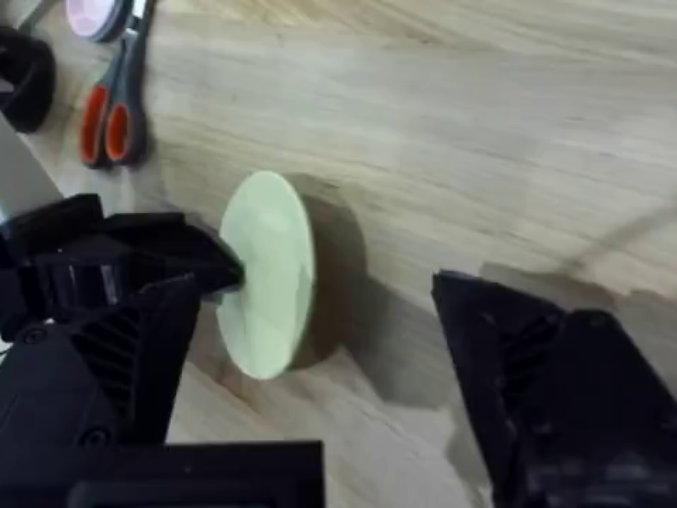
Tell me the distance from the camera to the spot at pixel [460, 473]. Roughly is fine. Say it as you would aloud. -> Twenty-four centimetres.
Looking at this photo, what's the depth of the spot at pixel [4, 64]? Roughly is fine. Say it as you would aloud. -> Thirty-three centimetres.
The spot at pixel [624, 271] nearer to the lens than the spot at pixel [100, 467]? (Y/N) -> N.
